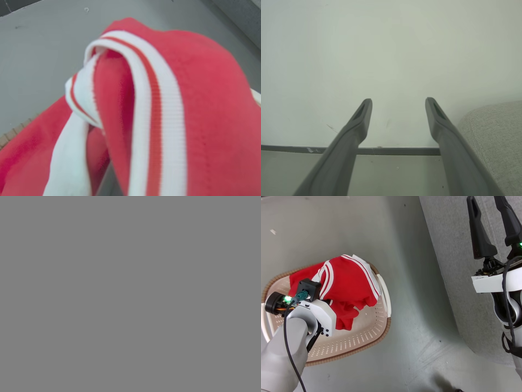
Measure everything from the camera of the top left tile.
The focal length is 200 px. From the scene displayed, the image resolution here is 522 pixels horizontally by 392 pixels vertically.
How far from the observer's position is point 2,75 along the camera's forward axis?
0.316m

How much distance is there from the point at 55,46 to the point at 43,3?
9.6 cm

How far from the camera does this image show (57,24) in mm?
356

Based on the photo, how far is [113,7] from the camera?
1.260ft

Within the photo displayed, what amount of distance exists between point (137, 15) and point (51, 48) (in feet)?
0.549

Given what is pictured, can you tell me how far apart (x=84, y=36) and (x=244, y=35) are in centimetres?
32.2

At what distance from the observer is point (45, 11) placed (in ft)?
1.187

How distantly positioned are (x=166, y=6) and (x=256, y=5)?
0.176 m

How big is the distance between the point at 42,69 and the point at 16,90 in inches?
1.87

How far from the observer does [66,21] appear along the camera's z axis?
1.182ft

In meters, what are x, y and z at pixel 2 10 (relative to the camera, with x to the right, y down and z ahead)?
(-0.221, -0.151, 0.355)

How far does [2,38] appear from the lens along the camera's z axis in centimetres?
33.5

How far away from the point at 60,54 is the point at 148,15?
0.182 m

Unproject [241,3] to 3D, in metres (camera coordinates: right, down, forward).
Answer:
(0.182, -0.155, 0.306)

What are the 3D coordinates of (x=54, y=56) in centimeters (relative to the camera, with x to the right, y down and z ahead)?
(-12.2, -6.8, 33.6)

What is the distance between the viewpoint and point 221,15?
408 millimetres

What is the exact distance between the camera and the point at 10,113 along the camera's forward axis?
0.984 ft

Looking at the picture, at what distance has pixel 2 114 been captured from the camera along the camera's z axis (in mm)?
298
